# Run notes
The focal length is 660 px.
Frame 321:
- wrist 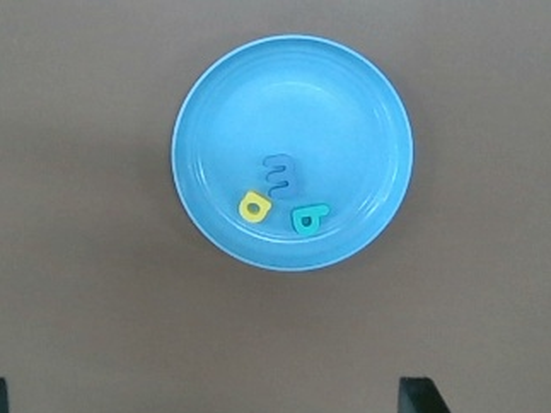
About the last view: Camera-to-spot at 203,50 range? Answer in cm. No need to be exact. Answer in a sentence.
From where the picture was taken, the spot at 203,50 is about 54 cm away.
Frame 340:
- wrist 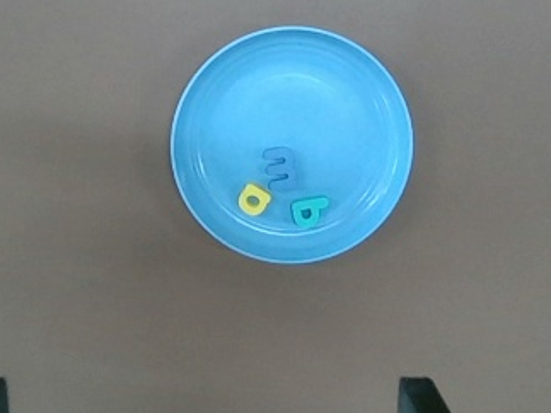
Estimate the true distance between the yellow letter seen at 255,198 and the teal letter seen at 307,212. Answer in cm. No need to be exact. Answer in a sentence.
distance from the yellow letter seen at 255,198 to the teal letter seen at 307,212 is roughly 5 cm
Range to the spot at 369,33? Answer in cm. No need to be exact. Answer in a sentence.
The z-distance from the camera to the spot at 369,33 is 54 cm.
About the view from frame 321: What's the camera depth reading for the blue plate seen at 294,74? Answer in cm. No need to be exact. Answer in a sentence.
The depth of the blue plate seen at 294,74 is 54 cm.
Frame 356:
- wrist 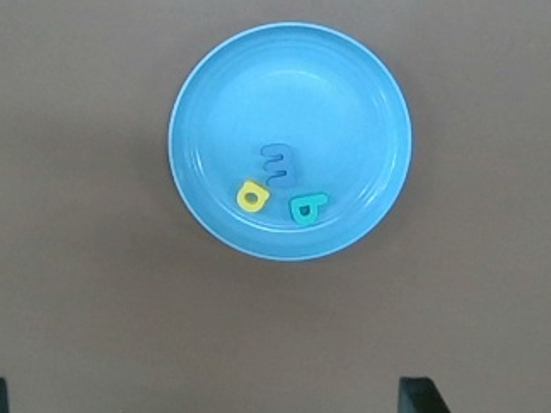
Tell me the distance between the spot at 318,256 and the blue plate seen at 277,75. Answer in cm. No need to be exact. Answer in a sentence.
A straight line from the spot at 318,256 to the blue plate seen at 277,75 would be 15 cm long.
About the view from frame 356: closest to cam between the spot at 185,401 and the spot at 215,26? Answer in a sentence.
Of the spot at 185,401 and the spot at 215,26, the one in front from the camera's view is the spot at 215,26.
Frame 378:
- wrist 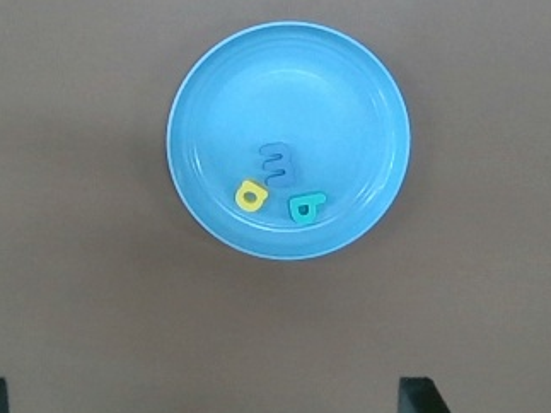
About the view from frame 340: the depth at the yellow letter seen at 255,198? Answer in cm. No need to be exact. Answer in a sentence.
The yellow letter seen at 255,198 is at a depth of 56 cm.
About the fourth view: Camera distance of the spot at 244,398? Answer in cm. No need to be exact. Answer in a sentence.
Measured from the camera, the spot at 244,398 is 63 cm away.
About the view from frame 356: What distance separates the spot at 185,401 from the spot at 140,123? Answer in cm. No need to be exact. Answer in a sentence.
The Euclidean distance from the spot at 185,401 to the spot at 140,123 measures 26 cm.
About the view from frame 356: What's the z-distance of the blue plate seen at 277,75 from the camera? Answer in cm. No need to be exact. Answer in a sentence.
The distance between the lens and the blue plate seen at 277,75 is 54 cm.
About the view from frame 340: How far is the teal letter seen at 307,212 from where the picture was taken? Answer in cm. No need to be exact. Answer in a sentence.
Measured from the camera, the teal letter seen at 307,212 is 57 cm away.
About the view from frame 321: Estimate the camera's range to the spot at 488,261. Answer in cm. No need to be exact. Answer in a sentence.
The distance from the camera to the spot at 488,261 comes out to 60 cm.
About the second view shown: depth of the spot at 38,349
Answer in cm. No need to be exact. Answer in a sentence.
The z-distance from the camera to the spot at 38,349 is 61 cm.
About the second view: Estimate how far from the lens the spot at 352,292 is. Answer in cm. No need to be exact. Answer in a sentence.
The range from the camera to the spot at 352,292 is 60 cm.
